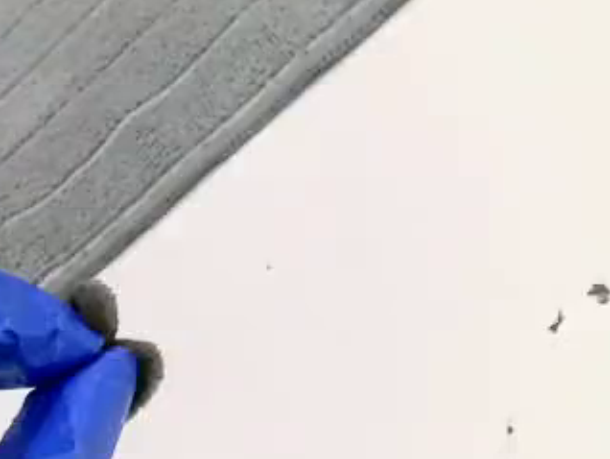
1. Compute the norm of the vector from point (394, 77) to the towel located at (89, 39). (in centimeters) Just the number.
10.6
2. How far off is the towel located at (89, 39) from whoever took this picture (centimeters)? Just the number.
26.1
3. Estimate the distance from the camera to point (162, 294). (in centimeters) Just the number.
20.4
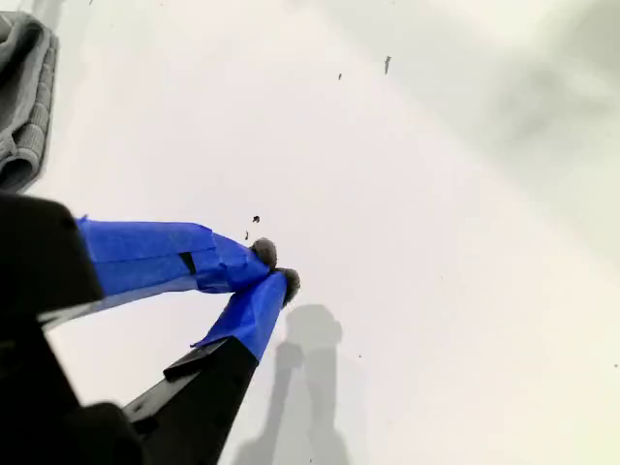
4. Compute the norm of the vector from point (282, 222) to the bare counter located at (465, 194). (in centimeters) Just the number.
7.5
5. How far off is the bare counter located at (465, 194) from whoever took this picture (centimeters)? Just the number.
15.3
6. Estimate the distance from the camera to point (106, 197). (in centimeters) Just the number.
24.4
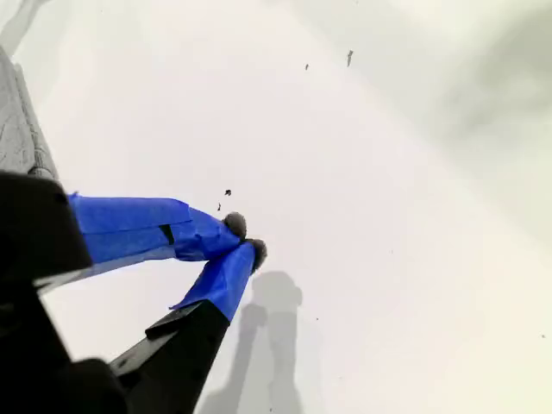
7. Compute the norm of the vector from point (30, 44) to point (476, 385). (in centimeters) Just the number.
38.2
8. How far off is point (446, 38) from whoever took this picture (centimeters)? Just the number.
16.0
9. Estimate the distance from the camera to point (304, 171). (in centimeters) Just the number.
17.6
